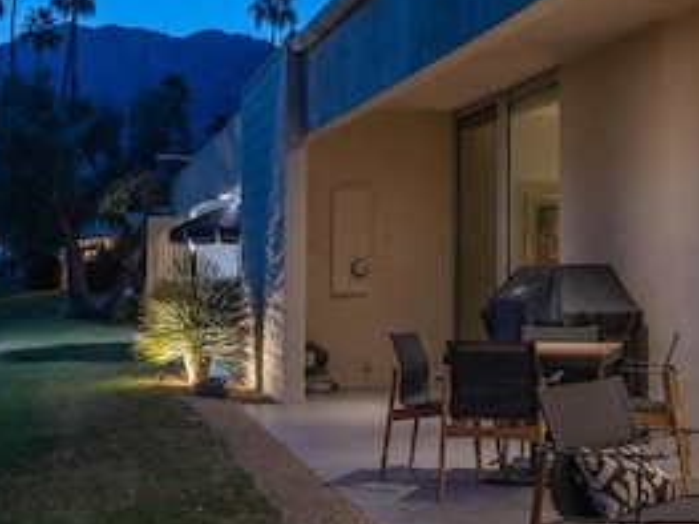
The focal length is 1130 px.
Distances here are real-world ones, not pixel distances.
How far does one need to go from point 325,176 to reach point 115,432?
13.1 ft

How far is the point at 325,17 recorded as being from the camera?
9.89m

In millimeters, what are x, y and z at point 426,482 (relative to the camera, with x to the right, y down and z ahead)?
(457, 1317, 6806)

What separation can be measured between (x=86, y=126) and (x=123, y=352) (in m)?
12.8

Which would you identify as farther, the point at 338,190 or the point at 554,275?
the point at 338,190

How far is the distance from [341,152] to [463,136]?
1.30 metres

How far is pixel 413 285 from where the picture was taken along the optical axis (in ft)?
39.4

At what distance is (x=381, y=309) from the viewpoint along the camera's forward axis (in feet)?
39.3

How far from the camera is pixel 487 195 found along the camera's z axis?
11.5 metres

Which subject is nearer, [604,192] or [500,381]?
[500,381]

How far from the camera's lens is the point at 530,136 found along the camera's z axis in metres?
10.7

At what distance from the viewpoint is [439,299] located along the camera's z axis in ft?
39.7

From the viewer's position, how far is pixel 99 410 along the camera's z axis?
33.2 feet

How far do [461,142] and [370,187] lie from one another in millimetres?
1076

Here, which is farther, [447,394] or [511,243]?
[511,243]

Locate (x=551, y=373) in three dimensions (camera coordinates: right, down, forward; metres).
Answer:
(1.19, 0.66, 6.76)

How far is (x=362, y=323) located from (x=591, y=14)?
5.33m

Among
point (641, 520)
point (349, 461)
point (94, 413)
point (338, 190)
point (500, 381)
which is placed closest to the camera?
point (641, 520)

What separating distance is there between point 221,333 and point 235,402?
1263mm

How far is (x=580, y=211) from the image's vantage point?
880 centimetres

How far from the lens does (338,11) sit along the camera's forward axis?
959 centimetres

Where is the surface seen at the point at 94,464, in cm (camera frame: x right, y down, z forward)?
(-168, 133, 739)

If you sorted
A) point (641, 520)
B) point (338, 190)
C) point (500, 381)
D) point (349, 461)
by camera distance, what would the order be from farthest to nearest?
point (338, 190) > point (349, 461) > point (500, 381) > point (641, 520)
